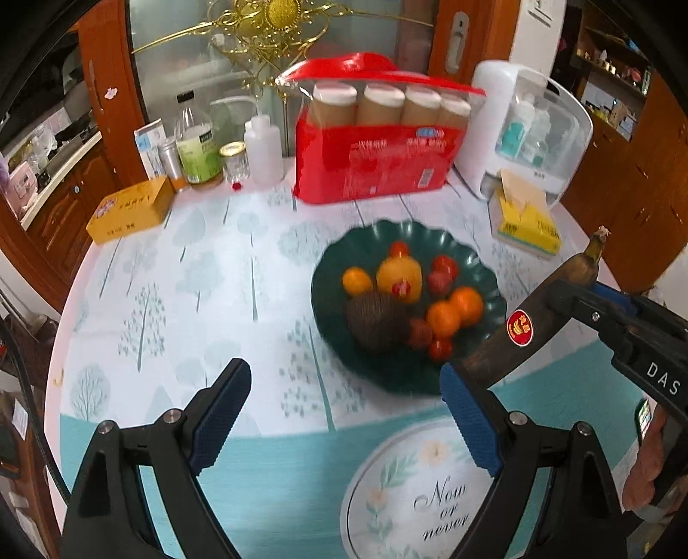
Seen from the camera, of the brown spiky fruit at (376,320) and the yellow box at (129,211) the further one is the yellow box.
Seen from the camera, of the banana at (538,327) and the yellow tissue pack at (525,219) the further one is the yellow tissue pack.
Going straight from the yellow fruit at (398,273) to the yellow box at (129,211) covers 448 millimetres.
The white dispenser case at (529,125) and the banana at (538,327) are 503 millimetres apart.
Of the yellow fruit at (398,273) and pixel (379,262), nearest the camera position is the yellow fruit at (398,273).
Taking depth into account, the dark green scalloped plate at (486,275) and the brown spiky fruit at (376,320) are 188 millimetres apart.
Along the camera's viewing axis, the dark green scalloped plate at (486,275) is 317 millimetres out.
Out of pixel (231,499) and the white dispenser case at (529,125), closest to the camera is pixel (231,499).
